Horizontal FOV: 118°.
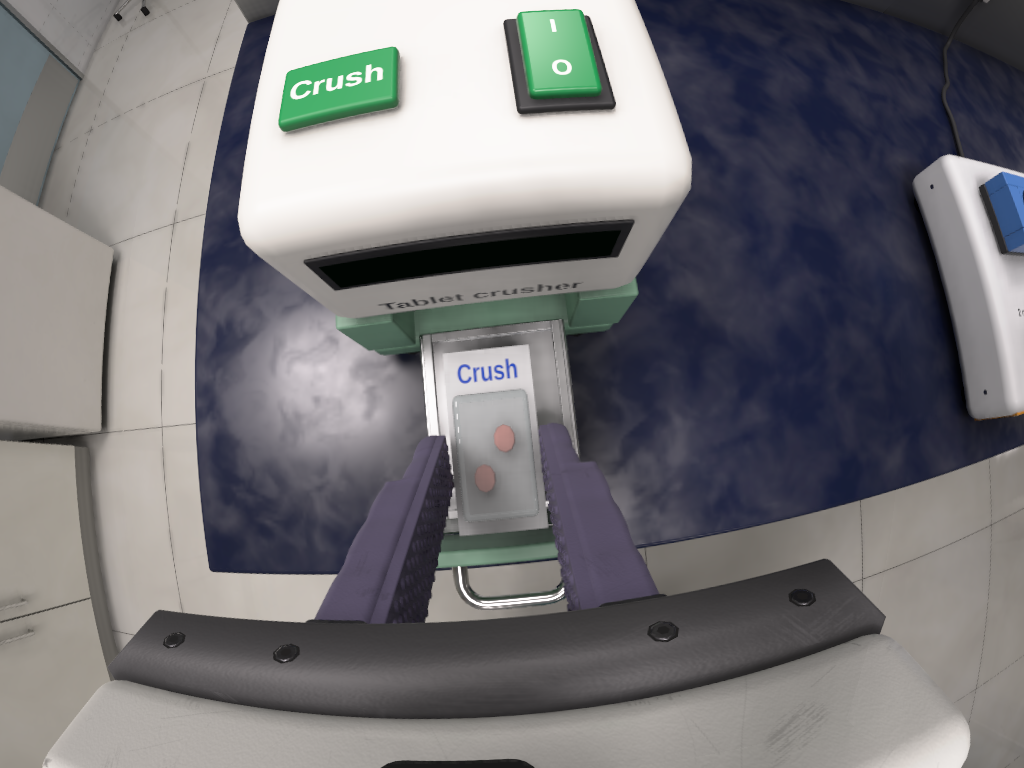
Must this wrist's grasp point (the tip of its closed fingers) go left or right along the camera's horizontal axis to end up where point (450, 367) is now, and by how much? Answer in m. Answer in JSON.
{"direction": "left", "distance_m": 0.020}

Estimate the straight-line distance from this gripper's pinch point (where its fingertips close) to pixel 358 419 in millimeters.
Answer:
142

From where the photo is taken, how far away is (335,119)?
132 millimetres

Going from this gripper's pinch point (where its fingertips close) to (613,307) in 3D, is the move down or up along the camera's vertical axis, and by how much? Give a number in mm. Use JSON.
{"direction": "up", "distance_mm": 70}

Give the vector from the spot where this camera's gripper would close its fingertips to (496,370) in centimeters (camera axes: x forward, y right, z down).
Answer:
(1.0, 0.0, -3.6)

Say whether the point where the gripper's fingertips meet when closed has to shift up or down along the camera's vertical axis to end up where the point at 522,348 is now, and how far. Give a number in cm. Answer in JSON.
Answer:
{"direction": "up", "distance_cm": 4.6}

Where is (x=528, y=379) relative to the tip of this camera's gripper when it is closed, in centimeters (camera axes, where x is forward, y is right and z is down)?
(0.9, 1.4, -3.2)

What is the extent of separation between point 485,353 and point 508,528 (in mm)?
77

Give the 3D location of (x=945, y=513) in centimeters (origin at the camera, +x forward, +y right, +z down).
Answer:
(108.4, 134.6, 40.2)

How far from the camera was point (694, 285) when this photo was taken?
12.58 inches

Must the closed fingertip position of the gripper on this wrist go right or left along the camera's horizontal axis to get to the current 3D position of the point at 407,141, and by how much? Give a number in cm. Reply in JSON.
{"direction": "left", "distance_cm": 2.4}

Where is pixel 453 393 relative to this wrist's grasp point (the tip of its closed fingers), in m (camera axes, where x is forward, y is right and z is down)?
(0.009, -0.019, -0.026)

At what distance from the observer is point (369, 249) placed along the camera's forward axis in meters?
0.148

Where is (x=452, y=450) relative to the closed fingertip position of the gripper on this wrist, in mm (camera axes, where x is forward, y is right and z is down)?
(5, -19, -2)

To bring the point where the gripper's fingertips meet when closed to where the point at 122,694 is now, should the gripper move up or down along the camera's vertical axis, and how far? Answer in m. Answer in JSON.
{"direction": "down", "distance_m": 0.018}

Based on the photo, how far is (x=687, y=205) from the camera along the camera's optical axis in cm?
32.8

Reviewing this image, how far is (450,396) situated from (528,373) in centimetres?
3.5

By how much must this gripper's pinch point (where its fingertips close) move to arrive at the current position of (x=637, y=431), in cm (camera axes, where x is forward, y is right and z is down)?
(10.1, 8.7, 0.0)

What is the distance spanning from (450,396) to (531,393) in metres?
0.035

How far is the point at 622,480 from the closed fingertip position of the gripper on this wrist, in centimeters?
12.8
